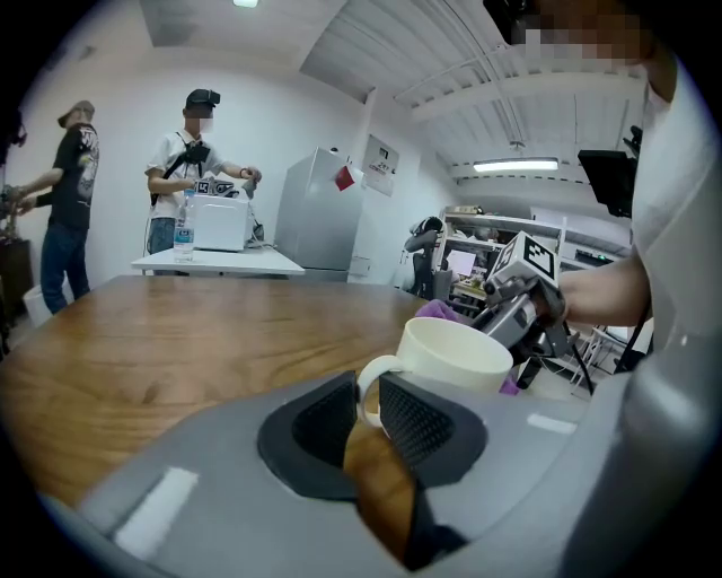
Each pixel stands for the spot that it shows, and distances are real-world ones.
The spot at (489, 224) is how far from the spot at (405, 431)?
11.5 ft

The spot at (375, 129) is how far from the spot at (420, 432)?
8.1 ft

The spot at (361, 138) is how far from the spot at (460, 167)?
8.0 ft

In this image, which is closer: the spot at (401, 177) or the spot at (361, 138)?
The spot at (361, 138)

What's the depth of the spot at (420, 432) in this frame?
0.2 ft

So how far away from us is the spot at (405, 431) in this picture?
0.2 ft

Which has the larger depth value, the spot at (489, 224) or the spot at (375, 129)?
The spot at (489, 224)

